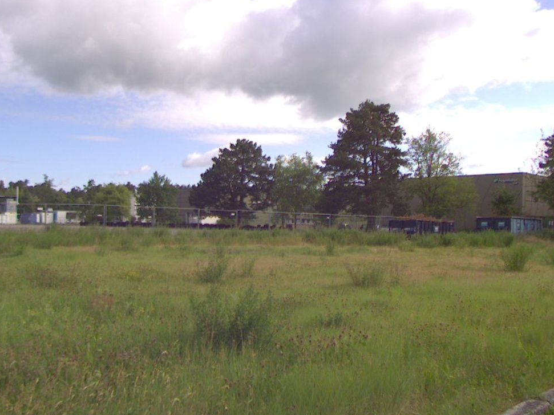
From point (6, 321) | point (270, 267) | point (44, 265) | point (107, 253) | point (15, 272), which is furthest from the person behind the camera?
point (107, 253)

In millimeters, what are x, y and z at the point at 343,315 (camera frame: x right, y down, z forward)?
(865, 1398, 7713)

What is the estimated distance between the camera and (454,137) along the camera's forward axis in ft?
267

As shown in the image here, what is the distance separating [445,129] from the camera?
82.1 m

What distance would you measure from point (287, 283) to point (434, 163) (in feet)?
227

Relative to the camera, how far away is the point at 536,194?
1894 inches

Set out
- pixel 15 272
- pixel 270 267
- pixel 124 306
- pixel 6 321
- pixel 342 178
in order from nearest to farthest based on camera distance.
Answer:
pixel 6 321, pixel 124 306, pixel 15 272, pixel 270 267, pixel 342 178

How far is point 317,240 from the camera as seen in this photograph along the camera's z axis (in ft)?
103

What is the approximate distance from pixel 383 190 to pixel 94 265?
66.5m

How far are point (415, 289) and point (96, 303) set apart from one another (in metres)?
7.57

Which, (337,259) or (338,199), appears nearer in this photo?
(337,259)

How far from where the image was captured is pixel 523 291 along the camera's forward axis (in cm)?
1196

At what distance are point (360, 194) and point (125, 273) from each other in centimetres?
6926

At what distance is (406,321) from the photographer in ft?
26.4

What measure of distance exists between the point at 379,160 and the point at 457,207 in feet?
40.8

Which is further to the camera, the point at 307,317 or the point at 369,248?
the point at 369,248

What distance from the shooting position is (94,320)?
7130 millimetres

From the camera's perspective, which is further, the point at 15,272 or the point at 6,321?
the point at 15,272

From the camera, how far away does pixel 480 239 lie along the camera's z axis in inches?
1295

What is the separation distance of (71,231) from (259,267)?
1542 centimetres

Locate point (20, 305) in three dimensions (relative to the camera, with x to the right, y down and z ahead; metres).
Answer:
(-3.74, 1.38, 7.82)

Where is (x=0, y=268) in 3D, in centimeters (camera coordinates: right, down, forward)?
(-664, 140, 1290)

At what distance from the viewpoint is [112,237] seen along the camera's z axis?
26038mm
